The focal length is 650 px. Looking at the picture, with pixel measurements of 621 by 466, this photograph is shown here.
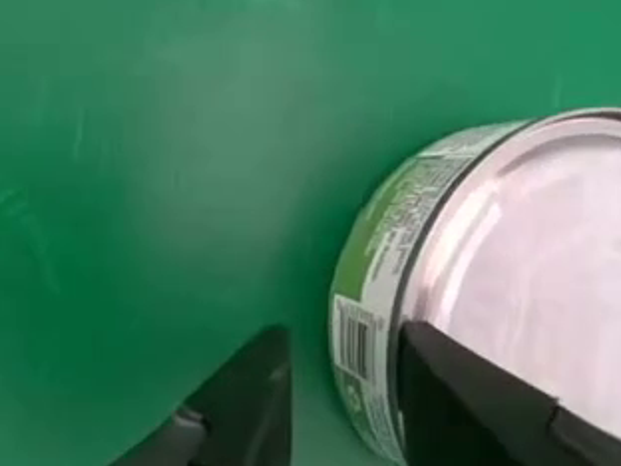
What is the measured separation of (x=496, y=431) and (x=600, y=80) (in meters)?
0.111

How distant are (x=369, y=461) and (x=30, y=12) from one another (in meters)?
0.110

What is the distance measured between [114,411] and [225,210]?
0.143 ft

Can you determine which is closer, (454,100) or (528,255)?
(528,255)

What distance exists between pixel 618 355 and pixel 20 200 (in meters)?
0.116

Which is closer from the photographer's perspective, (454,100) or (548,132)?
(548,132)

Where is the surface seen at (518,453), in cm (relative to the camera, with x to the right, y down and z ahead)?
(2.0, 2.2, 6.4)

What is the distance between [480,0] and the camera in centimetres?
14.0

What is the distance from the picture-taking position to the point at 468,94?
0.141m

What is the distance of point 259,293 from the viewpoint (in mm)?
128

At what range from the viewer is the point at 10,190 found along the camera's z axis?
0.111m

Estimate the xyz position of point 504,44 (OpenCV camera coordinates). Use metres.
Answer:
(0.042, -0.041, 0.143)

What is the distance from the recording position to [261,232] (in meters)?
0.127

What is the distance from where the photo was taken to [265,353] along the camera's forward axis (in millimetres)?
90

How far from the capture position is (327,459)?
0.136m

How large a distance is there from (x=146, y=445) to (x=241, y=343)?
63 millimetres

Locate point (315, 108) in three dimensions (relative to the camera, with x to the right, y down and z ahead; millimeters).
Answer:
(1, -25, 129)

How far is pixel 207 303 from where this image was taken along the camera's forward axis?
12.5cm

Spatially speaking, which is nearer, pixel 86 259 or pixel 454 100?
pixel 86 259

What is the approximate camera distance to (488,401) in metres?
0.075

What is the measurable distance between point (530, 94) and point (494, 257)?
49 mm
